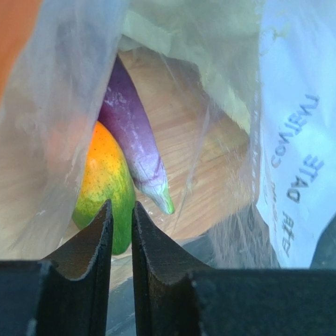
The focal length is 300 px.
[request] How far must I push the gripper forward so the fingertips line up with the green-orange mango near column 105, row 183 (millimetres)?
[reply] 45 millimetres.
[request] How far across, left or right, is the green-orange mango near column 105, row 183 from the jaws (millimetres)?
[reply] 13 millimetres to the left.
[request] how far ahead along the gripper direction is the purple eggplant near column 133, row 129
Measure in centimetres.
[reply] 10.2 centimetres.
